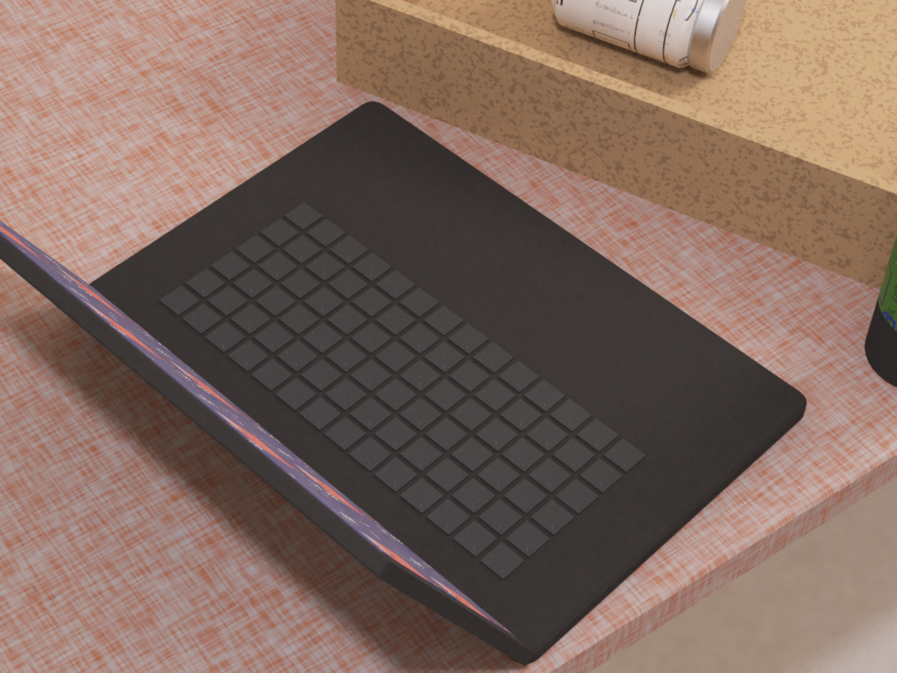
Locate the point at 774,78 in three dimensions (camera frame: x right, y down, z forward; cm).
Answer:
(20.9, -16.5, 122.8)

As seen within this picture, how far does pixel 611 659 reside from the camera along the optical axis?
1687mm

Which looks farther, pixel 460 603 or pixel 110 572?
pixel 110 572

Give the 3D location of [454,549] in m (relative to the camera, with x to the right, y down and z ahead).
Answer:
(0.003, 0.108, 0.970)

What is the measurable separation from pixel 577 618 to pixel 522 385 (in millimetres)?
147

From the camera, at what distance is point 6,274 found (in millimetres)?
1100

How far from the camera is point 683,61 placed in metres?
1.21

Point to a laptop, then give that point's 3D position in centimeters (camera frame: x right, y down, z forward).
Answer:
[434,375], at (-0.8, 2.1, 104.4)

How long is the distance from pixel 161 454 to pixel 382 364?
12.9 centimetres

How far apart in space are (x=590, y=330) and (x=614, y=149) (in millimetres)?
131

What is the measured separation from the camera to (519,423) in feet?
3.36

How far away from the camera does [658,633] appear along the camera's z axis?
5.597 ft

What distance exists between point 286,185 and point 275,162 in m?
0.02

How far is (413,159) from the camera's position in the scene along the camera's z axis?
1.16 m

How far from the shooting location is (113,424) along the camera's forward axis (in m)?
1.03

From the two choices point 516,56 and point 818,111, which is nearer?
point 516,56

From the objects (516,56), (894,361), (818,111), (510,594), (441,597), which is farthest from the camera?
(818,111)

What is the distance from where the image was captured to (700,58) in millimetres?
1194
